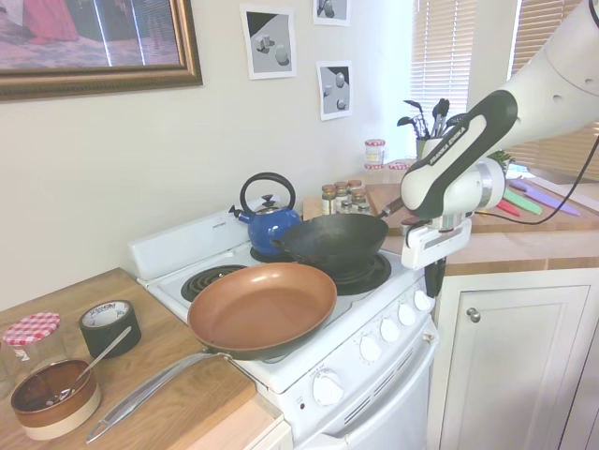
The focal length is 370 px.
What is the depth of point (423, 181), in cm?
59.3
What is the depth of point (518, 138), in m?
0.474
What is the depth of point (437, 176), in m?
0.567
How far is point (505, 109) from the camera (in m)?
0.457
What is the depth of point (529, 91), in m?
0.445
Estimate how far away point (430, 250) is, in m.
0.745
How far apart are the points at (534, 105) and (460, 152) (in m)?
0.106
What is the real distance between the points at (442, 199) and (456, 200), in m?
0.030
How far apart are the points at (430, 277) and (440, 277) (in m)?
0.024
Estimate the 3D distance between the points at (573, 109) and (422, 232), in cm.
34.0
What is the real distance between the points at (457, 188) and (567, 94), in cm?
20.6
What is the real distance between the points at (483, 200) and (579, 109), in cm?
21.4
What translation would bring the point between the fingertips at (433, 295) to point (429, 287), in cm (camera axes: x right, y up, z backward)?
-1.4, 2.1, 1.0
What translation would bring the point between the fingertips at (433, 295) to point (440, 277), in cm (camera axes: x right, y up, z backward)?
0.6, 4.5, 2.2
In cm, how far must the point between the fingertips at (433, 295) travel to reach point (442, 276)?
5.2
